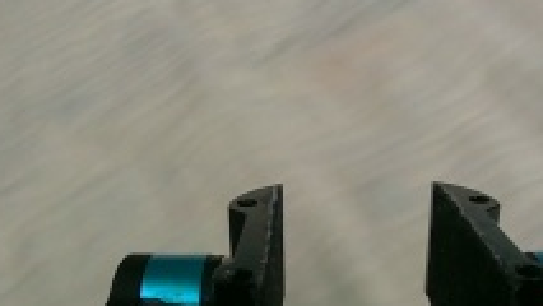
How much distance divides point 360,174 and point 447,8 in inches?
3.47

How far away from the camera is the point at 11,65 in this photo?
0.239 metres

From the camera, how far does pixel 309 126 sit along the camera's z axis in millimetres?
197

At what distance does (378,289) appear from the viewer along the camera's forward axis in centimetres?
15.6

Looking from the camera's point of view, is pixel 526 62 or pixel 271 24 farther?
pixel 271 24

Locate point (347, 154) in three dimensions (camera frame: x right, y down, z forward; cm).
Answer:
(2.6, 0.1, 18.8)

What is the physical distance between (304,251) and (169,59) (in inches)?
4.06

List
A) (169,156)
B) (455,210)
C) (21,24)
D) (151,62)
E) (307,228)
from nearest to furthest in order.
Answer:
1. (455,210)
2. (307,228)
3. (169,156)
4. (151,62)
5. (21,24)

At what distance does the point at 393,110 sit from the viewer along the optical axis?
0.644 feet

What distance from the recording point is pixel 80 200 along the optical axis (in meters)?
0.191

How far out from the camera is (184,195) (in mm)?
187

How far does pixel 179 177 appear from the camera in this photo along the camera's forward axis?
0.191 m

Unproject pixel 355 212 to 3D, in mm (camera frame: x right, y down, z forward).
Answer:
(27, 19, 173)

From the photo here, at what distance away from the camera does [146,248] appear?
176mm

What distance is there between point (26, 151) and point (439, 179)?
14.7cm

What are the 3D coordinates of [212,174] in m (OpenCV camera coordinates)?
(-0.020, 0.008, 0.190)

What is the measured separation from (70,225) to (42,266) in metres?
0.016

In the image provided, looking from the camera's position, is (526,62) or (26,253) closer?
(26,253)

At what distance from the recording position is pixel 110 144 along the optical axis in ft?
0.672

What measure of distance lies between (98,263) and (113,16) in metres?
0.120

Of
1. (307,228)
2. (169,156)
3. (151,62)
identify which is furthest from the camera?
(151,62)

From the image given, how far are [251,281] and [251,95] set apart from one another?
145 mm

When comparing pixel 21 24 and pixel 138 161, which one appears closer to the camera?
pixel 138 161
